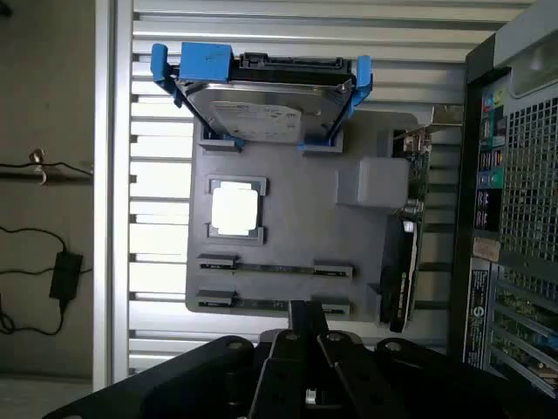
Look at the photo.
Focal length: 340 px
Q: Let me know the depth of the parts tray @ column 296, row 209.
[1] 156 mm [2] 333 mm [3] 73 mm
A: 2
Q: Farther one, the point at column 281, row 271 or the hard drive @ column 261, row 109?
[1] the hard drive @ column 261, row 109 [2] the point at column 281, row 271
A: 2
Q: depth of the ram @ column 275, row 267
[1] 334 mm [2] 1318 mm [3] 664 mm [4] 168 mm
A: 1
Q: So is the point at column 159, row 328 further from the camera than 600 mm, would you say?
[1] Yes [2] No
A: 2
